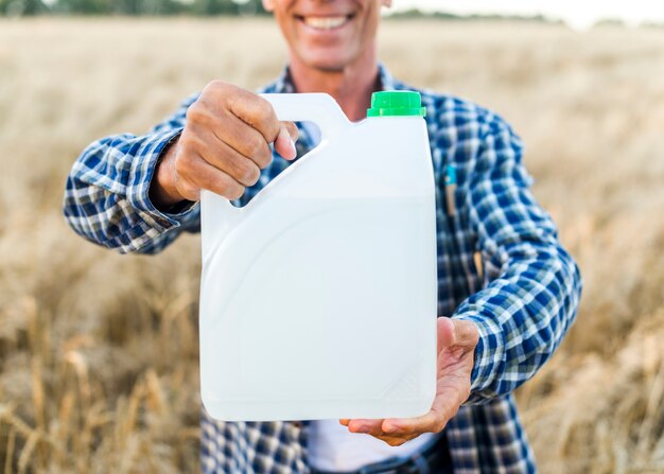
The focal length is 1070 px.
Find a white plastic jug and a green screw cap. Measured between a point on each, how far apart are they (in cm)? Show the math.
White plastic jug: pixel (327, 276), depth ≈ 96.5 cm
Green screw cap: pixel (396, 104), depth ≈ 95.8 cm
Offset in the image plane ≈ 16.6 cm
Depth offset = 96.5 − 95.8 = 0.7 cm
Distance = √(offset in the image plane² + depth offset²) = √(16.6² + 0.7²) = 16.6 cm
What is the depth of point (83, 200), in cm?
115.8
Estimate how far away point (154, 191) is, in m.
1.063
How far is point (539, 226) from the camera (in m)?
1.231
